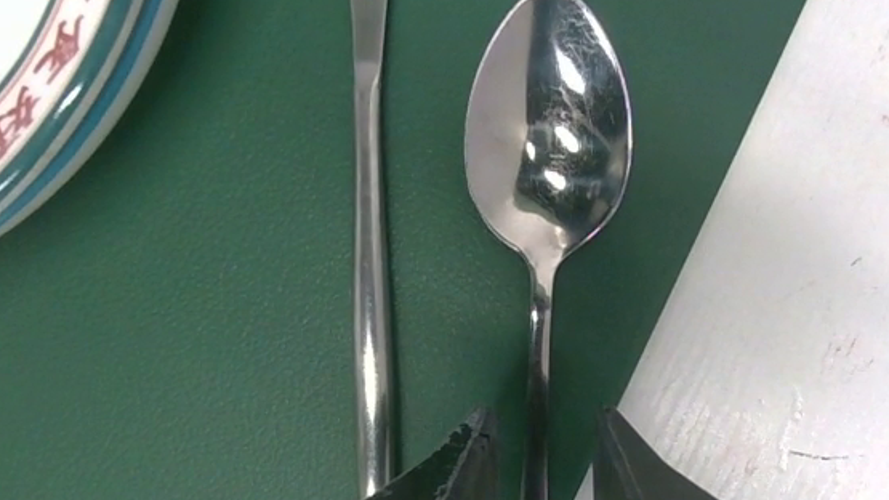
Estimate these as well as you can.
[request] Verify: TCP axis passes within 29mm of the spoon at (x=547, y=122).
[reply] no
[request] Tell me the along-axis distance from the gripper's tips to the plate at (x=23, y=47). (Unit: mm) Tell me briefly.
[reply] 65mm or so.
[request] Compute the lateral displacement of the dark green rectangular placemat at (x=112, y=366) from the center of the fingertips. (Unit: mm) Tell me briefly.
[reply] Close to 102mm left.
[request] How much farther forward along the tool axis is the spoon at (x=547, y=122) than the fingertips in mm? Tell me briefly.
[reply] 48mm from the fingertips.
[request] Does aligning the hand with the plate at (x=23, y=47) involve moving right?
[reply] no
